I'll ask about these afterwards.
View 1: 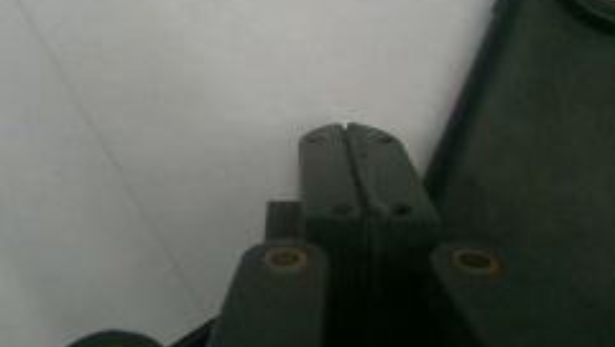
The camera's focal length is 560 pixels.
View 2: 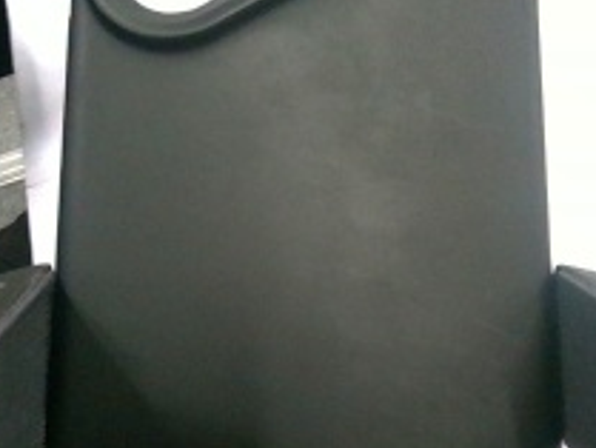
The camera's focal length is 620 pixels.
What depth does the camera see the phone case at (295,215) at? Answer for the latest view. Approximately 83 mm.
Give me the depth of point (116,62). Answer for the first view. Point (116,62) sits about 122 mm away.
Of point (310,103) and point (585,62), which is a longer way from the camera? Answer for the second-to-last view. Farther: point (310,103)
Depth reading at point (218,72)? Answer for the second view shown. The depth is 85 mm.
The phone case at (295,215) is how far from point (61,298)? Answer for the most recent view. I'd say 33 mm.
